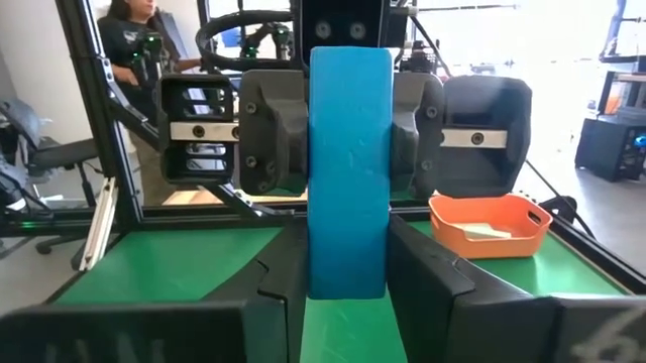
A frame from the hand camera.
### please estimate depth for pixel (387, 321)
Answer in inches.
Approximately 14.4 inches

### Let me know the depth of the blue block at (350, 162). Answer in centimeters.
Approximately 9.7 centimeters

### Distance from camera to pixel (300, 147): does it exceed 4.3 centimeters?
Yes

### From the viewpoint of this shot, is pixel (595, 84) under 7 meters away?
Yes

